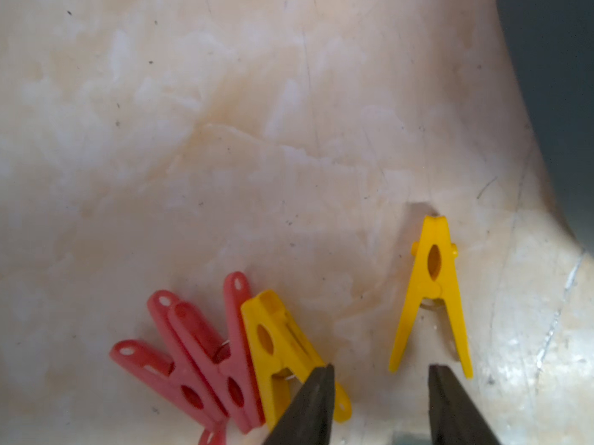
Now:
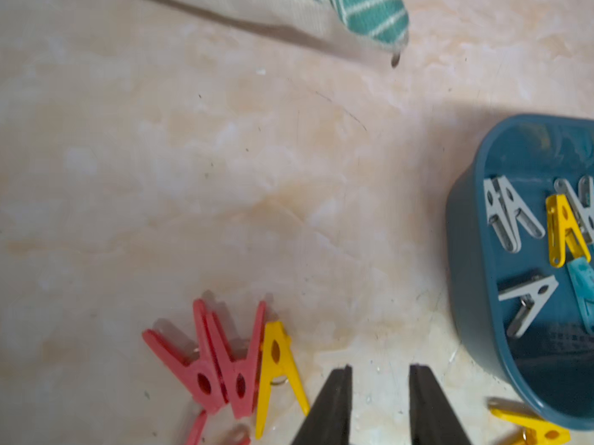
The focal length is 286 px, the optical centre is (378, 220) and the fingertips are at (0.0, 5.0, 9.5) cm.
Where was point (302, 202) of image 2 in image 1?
[248, 108]
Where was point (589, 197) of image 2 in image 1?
out of view
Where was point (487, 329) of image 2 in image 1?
out of view
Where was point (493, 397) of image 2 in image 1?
out of view
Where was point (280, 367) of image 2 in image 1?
[278, 359]
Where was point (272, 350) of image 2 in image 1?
[260, 337]
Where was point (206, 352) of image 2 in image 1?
[181, 358]
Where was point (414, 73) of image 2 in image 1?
out of view
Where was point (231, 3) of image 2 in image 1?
out of view
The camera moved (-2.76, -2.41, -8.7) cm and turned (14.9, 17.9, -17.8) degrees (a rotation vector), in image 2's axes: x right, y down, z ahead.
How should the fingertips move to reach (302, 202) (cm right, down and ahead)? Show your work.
Match in image 1: (248, 108)
Lens distortion: small
Without the rotation = (248, 108) rotated by (-14.9, -17.9, 17.8) degrees = (176, 123)
Parallax in x = 176 − 302 = -126 px
Pixels from centre = 176 − 378 = -202 px
Depth = (focal length × move right − pixels from centre × move ahead) ÷ parallax = (286 × (-2.76) − (-202) × (-8.7)) ÷ (-126) = (-789.36 − 1757.4) ÷ (-126) = -2546.76 ÷ (-126) = 20.2 cm
Right of the camera ≈ -5.4 cm
Down from the camera ≈ -1.1 cm
From the fingertips = (right, down, depth) − fingertips = (-5.4, -1.1, 20.2) − (0.0, 5.0, 9.5) = (-5.4, -6.1, 10.7) cm
Would the fingertips close on that exact spot? no
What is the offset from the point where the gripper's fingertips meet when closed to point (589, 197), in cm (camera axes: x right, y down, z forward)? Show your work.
Match in image 1: out of view, so can't triangulate
Estimated depth ≈ 24.6 cm
Right of the camera ≈ 18.2 cm
Down from the camera ≈ -1.8 cm
From the fingertips = (right, down, depth) − fingertips = (18.2, -1.8, 24.6) − (0.0, 5.0, 9.5) = (18.2, -6.8, 15.1) cm
Would the fingertips close on that exact spot? no
